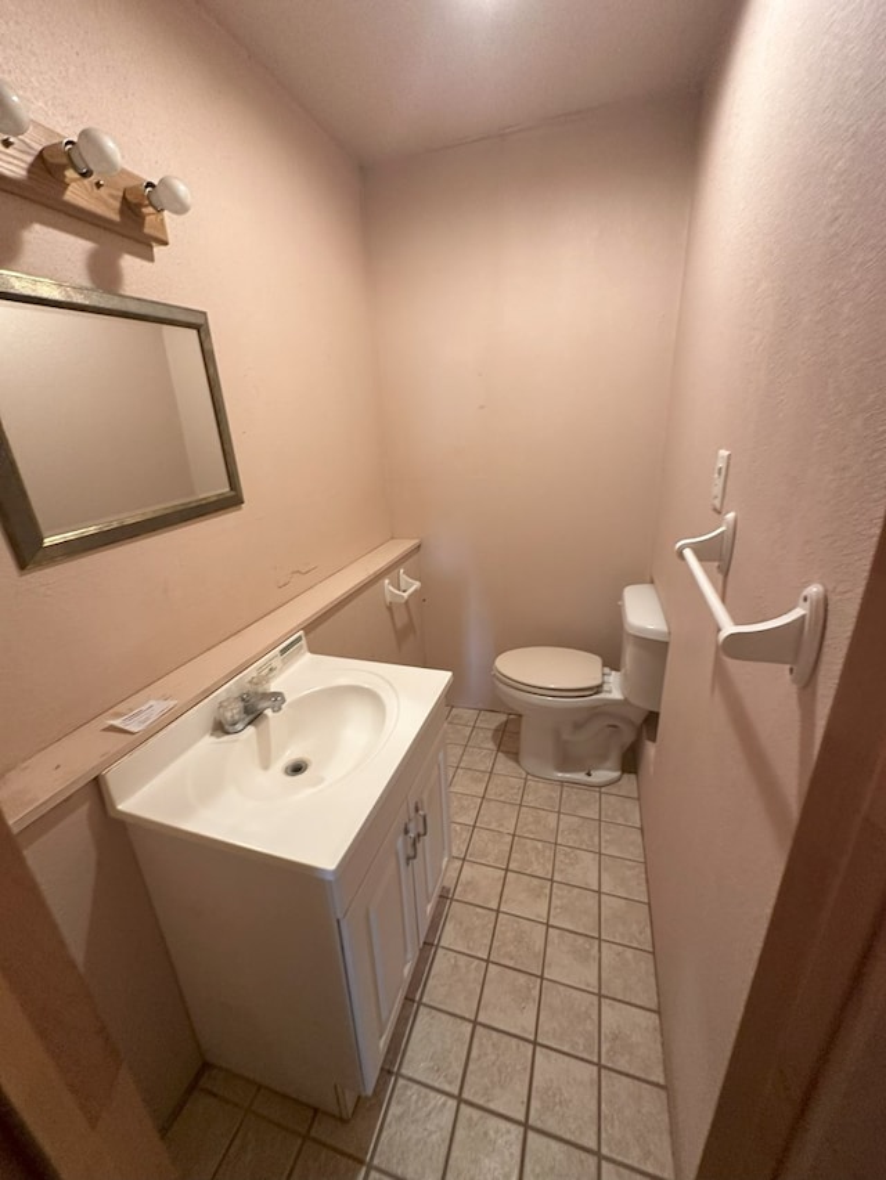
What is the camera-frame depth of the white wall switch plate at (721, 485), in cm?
93.3
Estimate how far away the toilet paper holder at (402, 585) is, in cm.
197.9
